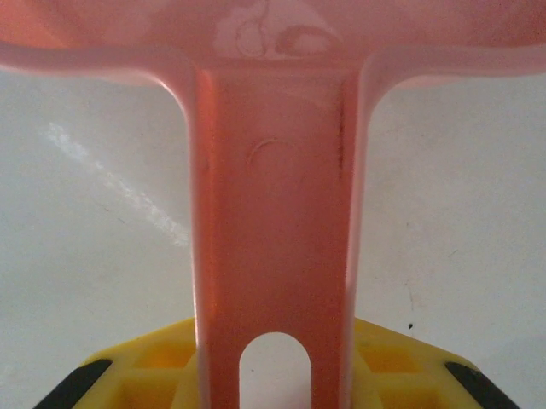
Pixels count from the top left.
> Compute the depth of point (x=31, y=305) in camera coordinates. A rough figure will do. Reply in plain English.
Seen from the camera, point (x=31, y=305) lies at a depth of 12 centimetres.
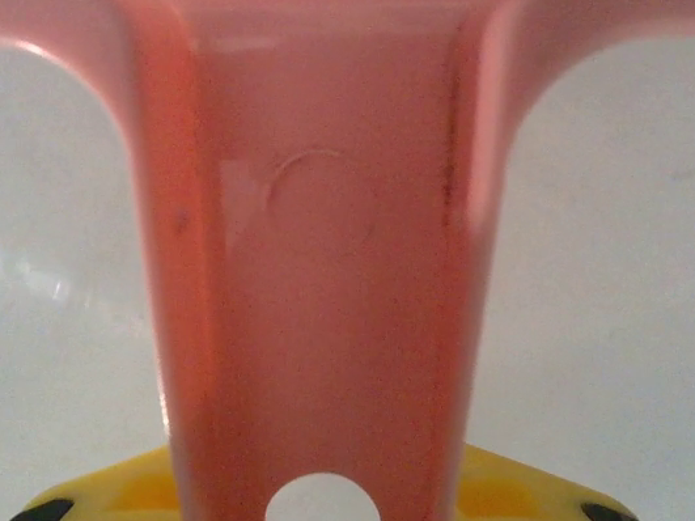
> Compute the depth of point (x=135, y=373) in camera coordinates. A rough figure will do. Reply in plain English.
Seen from the camera, point (x=135, y=373) lies at a depth of 13 centimetres.
